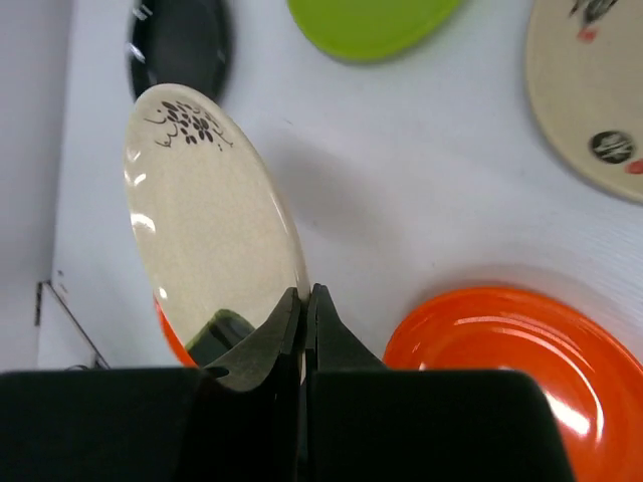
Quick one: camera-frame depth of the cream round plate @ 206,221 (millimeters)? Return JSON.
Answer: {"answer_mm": 189}
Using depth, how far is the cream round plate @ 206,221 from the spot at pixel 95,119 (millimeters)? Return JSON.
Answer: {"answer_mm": 405}
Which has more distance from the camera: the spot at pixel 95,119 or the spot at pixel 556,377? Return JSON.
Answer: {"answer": "spot at pixel 95,119"}
